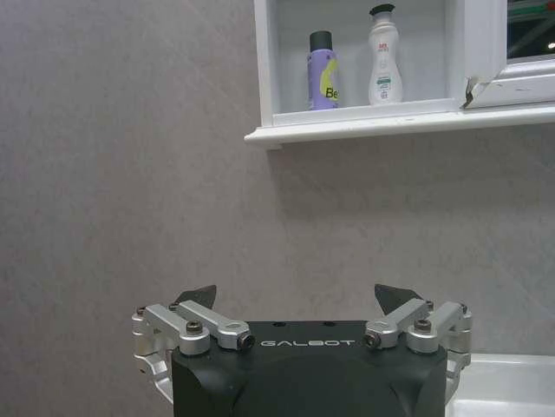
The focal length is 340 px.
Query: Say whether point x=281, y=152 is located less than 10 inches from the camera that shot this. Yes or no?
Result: no
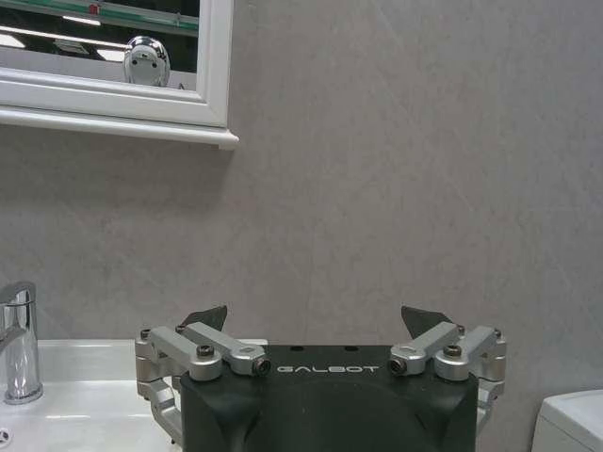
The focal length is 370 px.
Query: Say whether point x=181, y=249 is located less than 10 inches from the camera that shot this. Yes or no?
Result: no
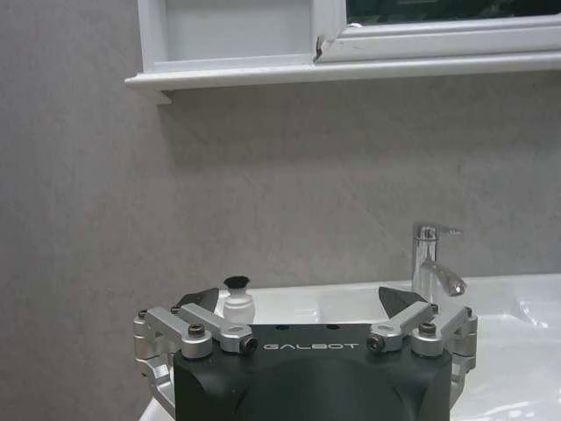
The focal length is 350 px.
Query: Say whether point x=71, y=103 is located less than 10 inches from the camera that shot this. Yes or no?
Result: no
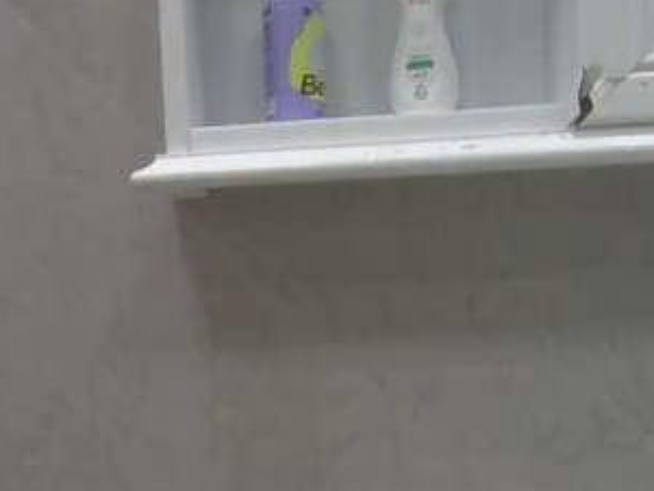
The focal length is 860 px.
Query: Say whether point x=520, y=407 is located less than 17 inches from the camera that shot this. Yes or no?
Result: no
